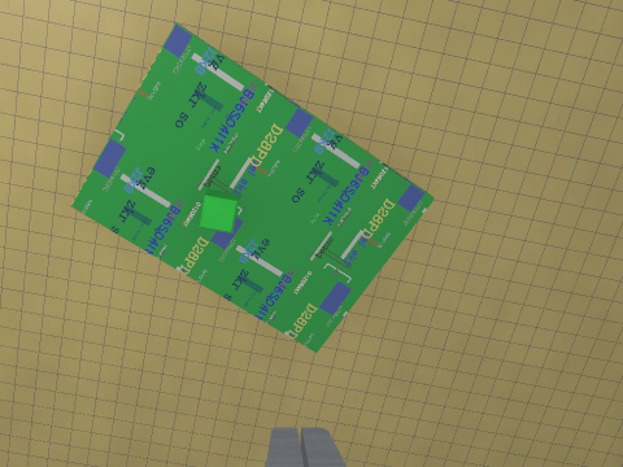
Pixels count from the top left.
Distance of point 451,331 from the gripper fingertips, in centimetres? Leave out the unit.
36.6
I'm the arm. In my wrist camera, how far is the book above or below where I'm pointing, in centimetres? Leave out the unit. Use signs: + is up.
1.3
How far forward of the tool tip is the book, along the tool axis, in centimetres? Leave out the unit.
28.2
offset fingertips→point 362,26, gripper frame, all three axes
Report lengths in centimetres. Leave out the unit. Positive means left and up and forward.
[-6.7, 11.2, 30.1]
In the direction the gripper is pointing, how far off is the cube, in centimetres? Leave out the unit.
26.0
